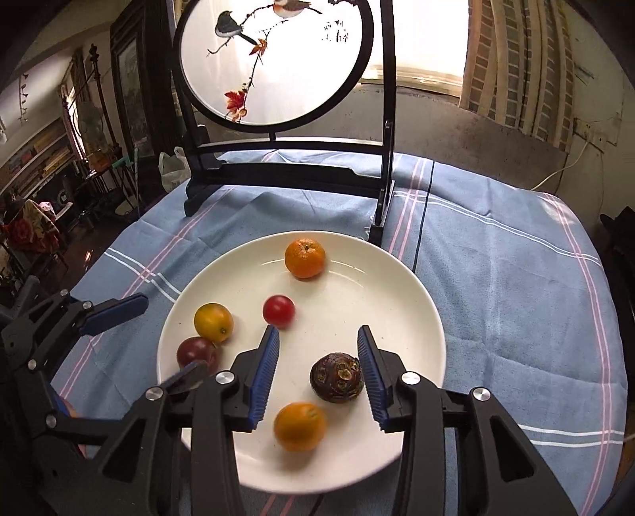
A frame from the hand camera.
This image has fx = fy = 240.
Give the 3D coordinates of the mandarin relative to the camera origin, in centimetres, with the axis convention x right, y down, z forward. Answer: (-1.4, -1.3, 24.8)
